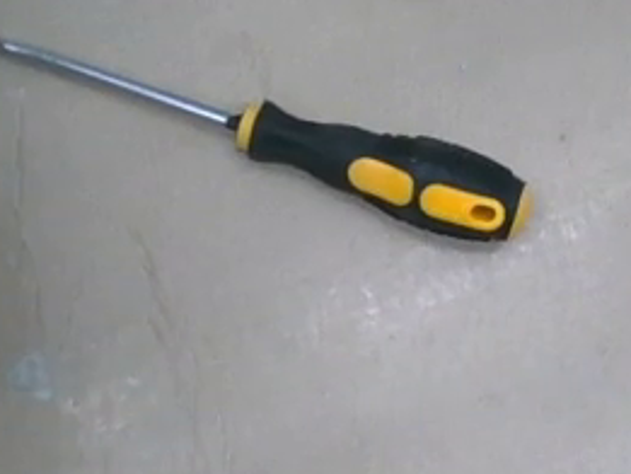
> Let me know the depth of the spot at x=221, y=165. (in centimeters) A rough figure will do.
38 cm
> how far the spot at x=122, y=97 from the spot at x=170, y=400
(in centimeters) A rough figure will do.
11 cm
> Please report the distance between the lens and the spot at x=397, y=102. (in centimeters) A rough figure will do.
38 cm
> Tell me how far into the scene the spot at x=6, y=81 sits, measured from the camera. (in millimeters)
387 mm
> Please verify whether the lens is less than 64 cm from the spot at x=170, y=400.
Yes
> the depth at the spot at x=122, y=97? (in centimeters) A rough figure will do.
39 cm
